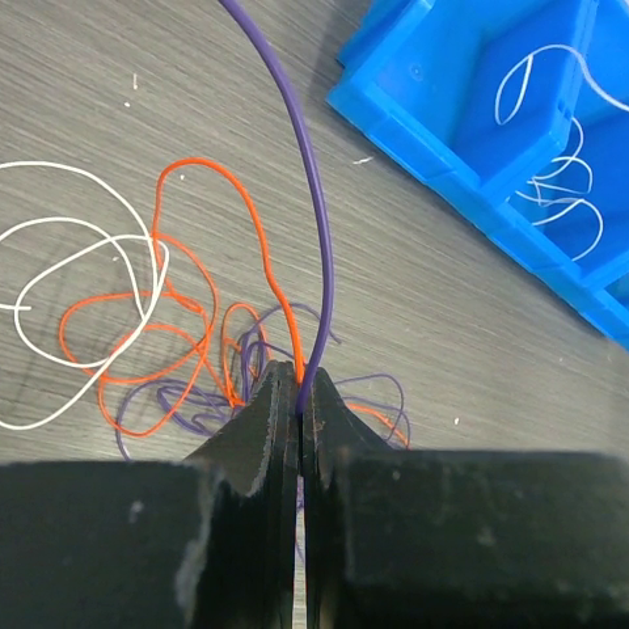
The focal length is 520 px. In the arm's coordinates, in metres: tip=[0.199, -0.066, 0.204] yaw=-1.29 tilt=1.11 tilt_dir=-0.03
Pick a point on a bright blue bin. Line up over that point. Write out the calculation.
Bright blue bin: pixel (426, 62)
Where the gripper would land: (134, 388)
Error right in the image ~ 0.248 m
Error up in the image ~ 0.301 m
Image right, in the arm's axes = (cos(yaw), sin(yaw)) = (cos(-1.29), sin(-1.29)) = (0.277, -0.961)
Image up, in the arm's axes = (-sin(yaw), cos(yaw)) = (0.961, 0.277)
Move = error right * image right + error up * image up = 0.248 * (0.277, -0.961) + 0.301 * (0.961, 0.277) = (0.358, -0.155) m
Target = tip + move = (0.199, -0.066) + (0.358, -0.155) = (0.557, -0.221) m
Length of the move = sqrt(0.358**2 + (-0.155)**2) = 0.390 m
Lined up before the move (within 0.02 m)? 0.390 >= 0.02, so no
